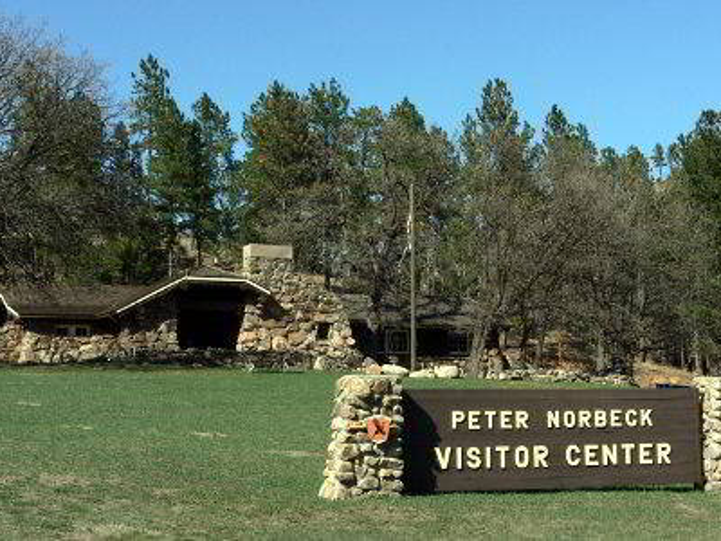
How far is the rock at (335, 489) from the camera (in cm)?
1273.4
